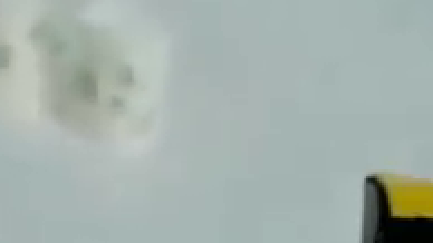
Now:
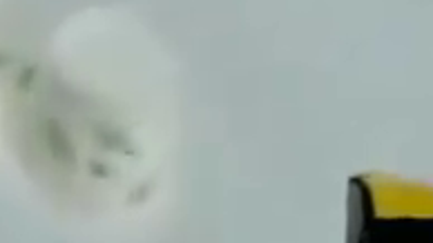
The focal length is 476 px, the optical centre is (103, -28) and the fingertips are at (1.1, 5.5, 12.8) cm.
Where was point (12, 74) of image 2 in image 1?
[49, 42]
